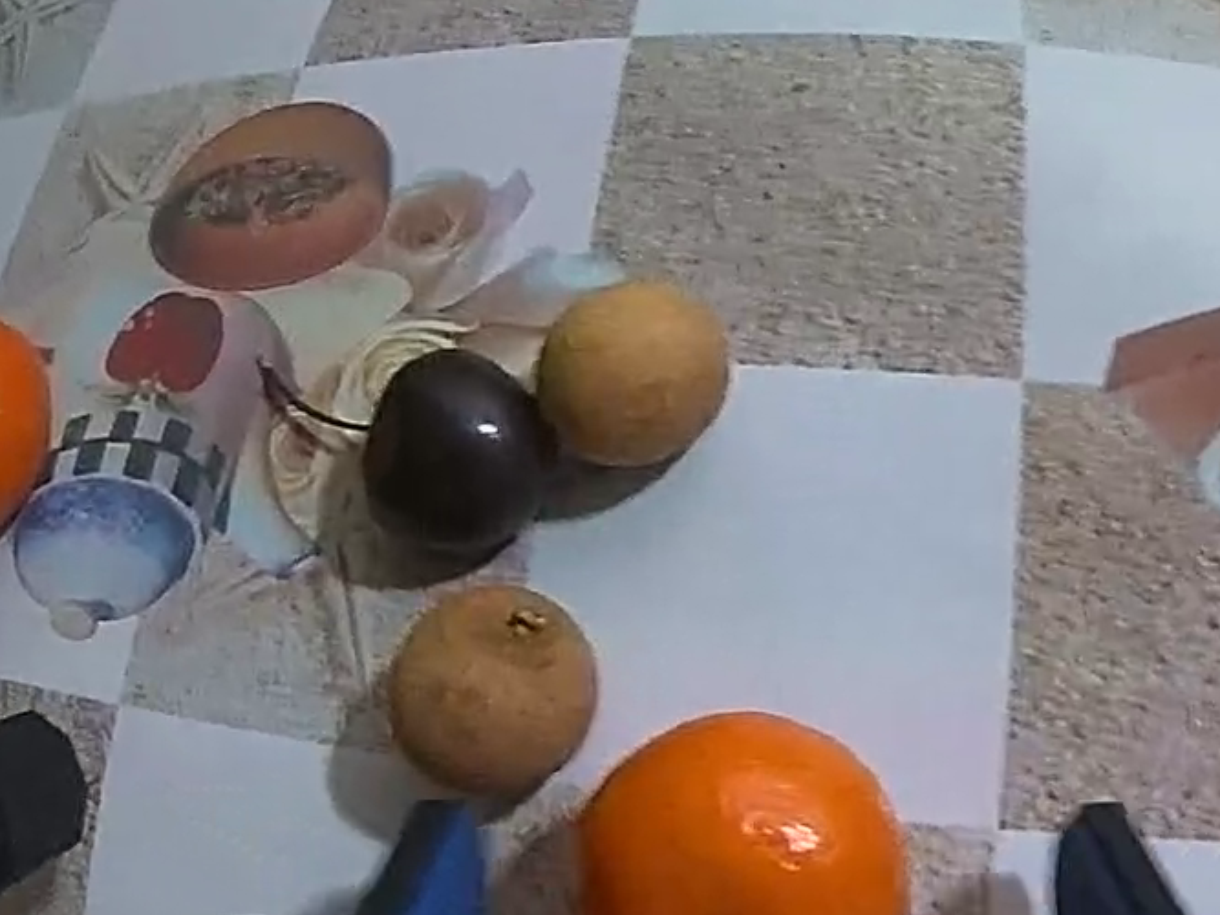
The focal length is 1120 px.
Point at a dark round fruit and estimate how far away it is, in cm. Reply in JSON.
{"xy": [454, 471], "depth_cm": 14.2}
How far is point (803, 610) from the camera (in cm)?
14.8
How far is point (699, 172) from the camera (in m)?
0.172
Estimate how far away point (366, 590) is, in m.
0.158
